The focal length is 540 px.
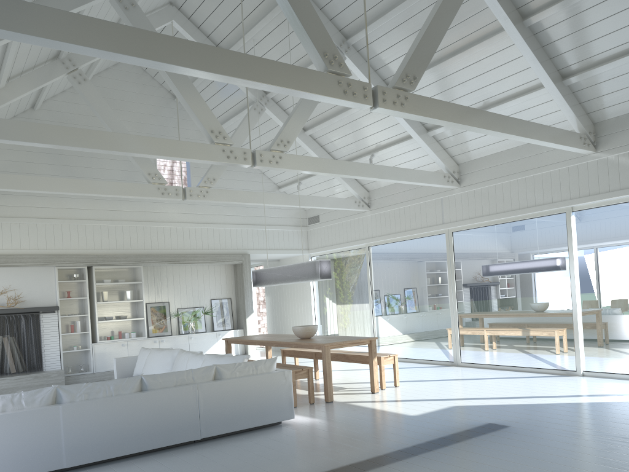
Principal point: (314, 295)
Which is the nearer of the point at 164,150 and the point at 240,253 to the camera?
the point at 164,150

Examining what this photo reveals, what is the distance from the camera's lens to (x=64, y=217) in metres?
9.87

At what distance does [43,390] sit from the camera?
456cm

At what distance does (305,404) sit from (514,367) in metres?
3.67

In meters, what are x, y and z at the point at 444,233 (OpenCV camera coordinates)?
(2.31, -1.09, 9.61)

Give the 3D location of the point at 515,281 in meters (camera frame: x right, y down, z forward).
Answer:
(3.15, -0.21, 8.50)

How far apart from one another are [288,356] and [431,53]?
18.5 feet

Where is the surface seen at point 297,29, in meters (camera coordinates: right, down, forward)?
(-0.14, -2.28, 4.64)

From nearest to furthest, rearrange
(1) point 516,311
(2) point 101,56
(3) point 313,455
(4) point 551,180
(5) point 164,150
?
(2) point 101,56 < (3) point 313,455 < (5) point 164,150 < (4) point 551,180 < (1) point 516,311

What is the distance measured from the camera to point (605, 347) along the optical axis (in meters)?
7.46

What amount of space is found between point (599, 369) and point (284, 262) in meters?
8.17

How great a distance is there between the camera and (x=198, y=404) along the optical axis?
523cm

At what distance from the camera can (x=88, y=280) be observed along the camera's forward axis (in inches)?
413

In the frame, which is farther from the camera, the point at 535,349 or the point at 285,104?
the point at 285,104

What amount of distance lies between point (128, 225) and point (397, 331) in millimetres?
5660

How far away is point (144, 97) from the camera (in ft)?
35.5

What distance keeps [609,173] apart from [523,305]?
7.36 feet

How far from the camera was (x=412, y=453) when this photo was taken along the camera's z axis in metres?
4.52

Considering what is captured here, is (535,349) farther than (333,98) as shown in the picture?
Yes

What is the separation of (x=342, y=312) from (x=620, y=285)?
6031mm

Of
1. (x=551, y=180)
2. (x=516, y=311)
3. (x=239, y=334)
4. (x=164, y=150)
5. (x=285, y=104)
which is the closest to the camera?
(x=164, y=150)

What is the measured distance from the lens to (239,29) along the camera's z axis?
8.73 metres

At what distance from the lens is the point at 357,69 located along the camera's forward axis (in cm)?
802
